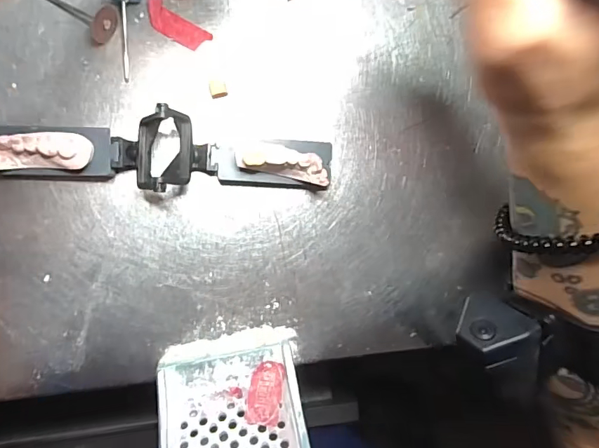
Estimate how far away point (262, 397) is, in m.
0.236
